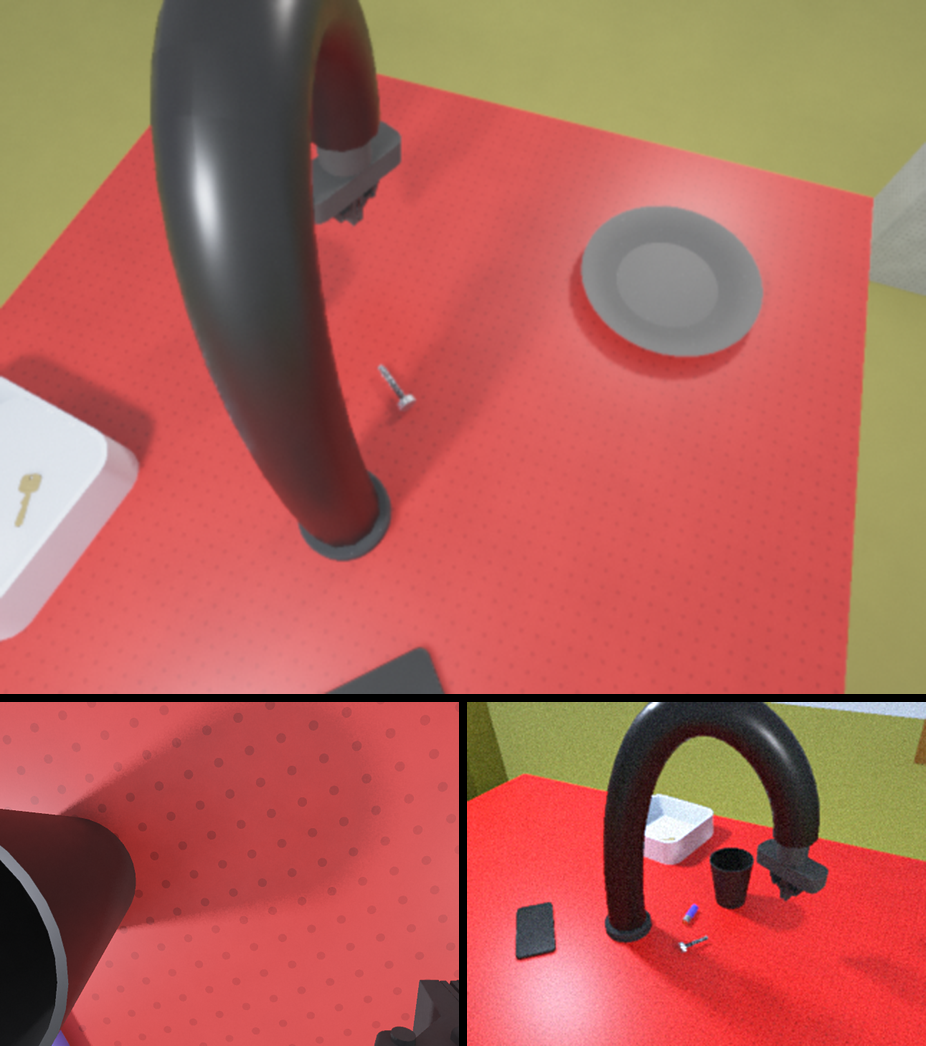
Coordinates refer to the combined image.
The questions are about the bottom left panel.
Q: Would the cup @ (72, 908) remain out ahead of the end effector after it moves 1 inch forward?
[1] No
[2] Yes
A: [1]
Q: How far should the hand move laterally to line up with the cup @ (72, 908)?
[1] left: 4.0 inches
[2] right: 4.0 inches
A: [1]
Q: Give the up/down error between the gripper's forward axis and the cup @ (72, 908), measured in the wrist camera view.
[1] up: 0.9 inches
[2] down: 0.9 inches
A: [1]
